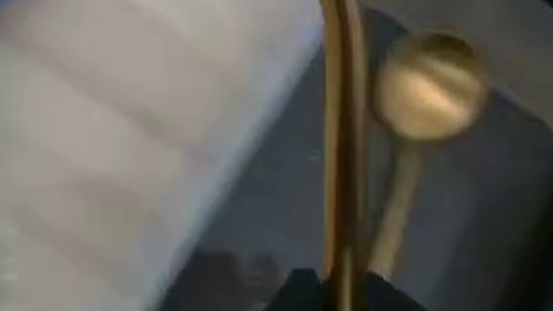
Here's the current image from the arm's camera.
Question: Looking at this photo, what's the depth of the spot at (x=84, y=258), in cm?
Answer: That's 20.3 cm.

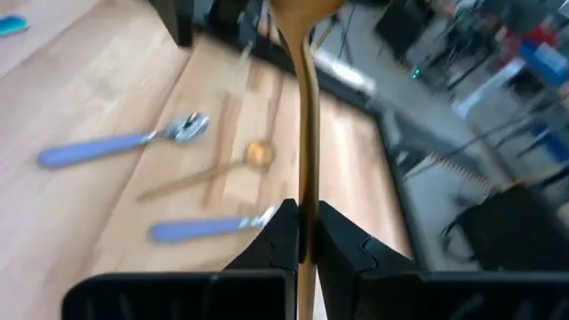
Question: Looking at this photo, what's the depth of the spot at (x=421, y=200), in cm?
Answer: That's 212.4 cm.

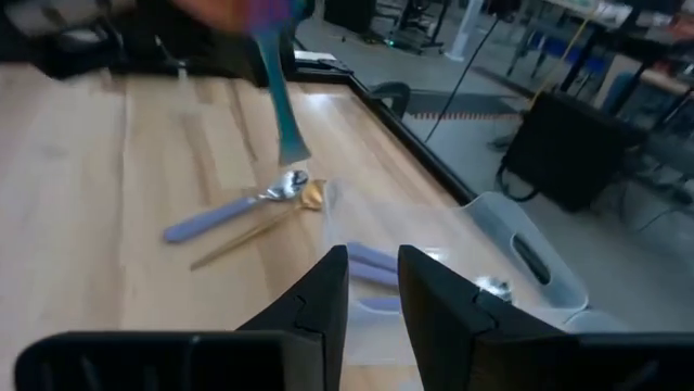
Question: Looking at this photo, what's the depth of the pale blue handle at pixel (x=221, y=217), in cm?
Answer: That's 33.9 cm.

